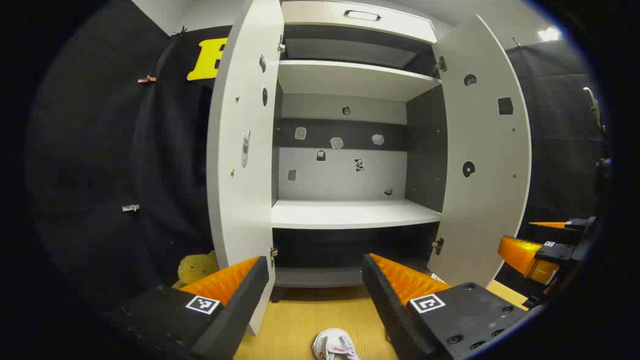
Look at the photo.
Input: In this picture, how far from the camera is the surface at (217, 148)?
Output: I'd estimate 17.3 cm.
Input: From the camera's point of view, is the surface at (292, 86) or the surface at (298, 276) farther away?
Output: The surface at (292, 86) is further away.
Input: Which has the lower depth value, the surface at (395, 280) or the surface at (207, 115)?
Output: The surface at (395, 280) is closer.
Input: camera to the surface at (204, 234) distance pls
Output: The camera is 77.8 cm from the surface at (204, 234).
